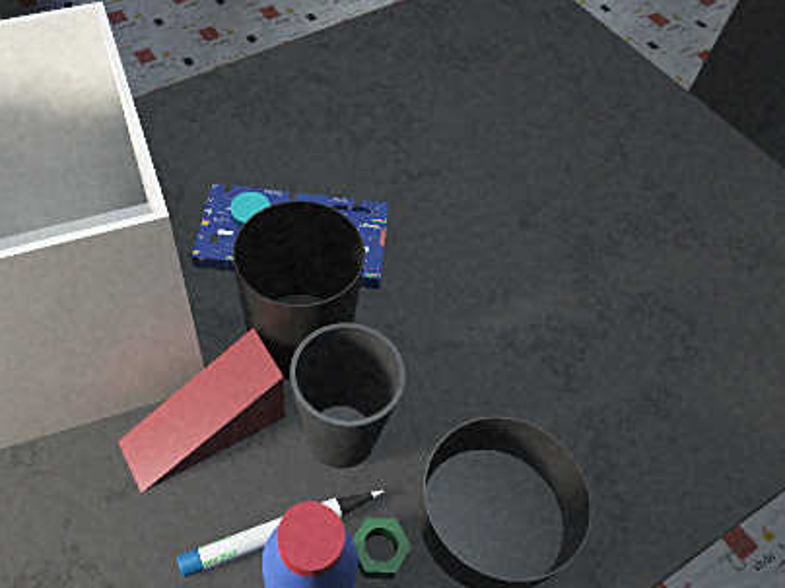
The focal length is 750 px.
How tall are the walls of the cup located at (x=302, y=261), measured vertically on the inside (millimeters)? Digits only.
104

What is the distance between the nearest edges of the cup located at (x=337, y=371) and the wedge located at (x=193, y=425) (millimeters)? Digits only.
10

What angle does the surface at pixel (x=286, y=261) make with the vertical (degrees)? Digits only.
3

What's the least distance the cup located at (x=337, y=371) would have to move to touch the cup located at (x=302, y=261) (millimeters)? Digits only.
9

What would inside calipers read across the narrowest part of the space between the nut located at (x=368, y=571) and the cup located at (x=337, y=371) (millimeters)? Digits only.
37

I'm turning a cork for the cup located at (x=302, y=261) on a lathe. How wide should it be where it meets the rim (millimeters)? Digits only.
80

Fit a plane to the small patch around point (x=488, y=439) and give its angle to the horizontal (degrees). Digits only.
85

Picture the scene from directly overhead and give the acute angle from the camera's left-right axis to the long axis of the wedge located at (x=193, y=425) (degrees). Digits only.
33

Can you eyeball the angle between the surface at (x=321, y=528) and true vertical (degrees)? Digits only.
90

